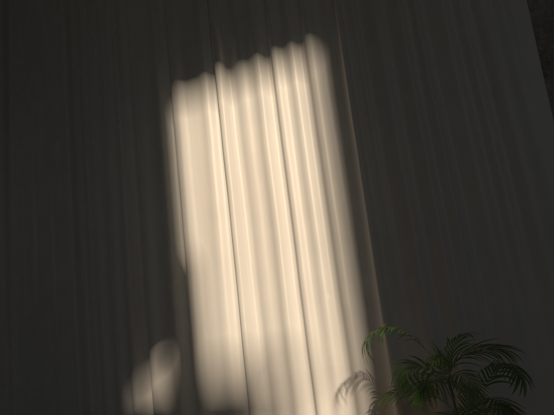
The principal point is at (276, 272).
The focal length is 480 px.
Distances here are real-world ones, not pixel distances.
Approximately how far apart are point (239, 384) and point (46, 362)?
2.56 metres

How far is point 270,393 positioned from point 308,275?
1196mm

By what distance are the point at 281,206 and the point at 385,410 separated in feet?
7.12

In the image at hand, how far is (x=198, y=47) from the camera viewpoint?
209 inches

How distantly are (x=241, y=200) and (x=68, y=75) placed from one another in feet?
9.98

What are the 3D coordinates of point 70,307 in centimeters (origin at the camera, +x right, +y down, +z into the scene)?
(-246, 43, 567)

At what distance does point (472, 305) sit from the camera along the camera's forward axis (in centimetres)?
396

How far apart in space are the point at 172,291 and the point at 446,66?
3442 mm

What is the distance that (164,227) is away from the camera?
5212 mm

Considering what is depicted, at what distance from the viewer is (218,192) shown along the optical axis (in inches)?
198

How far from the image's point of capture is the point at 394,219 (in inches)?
170

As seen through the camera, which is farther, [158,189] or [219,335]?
[158,189]

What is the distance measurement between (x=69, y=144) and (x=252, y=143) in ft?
8.15

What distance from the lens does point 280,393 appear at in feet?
14.9

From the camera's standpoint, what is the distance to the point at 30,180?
20.0 ft

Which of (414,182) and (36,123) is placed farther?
(36,123)

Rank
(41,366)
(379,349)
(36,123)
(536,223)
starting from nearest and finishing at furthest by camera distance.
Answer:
1. (536,223)
2. (379,349)
3. (41,366)
4. (36,123)

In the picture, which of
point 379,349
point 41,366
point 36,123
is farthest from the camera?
point 36,123

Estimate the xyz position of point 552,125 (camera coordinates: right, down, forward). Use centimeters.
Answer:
(227, -121, 392)

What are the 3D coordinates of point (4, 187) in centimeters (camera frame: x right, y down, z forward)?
(-356, -110, 620)

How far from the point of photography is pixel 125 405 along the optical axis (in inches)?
204

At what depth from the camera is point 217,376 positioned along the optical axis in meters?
4.81

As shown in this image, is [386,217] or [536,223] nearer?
[536,223]
